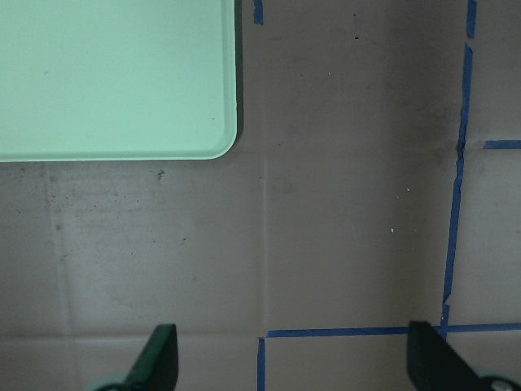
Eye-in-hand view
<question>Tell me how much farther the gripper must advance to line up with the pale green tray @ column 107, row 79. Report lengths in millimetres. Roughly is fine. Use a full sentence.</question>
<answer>Projected onto the approach axis, the distance from the fingertips to the pale green tray comes to 266 millimetres.</answer>
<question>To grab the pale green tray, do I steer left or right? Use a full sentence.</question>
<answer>To center on the pale green tray, the arm must translate left.</answer>
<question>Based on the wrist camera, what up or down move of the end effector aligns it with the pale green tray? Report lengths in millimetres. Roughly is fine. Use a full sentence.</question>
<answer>In end-effector coordinates, the vertical delta from the gripper's pointing axis to the pale green tray is 158 millimetres up.</answer>
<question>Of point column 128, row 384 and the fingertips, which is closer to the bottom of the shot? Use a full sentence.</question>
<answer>Point column 128, row 384 is closer to the bottom edge than the fingertips.</answer>
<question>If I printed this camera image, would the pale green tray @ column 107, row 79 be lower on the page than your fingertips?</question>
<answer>No.</answer>
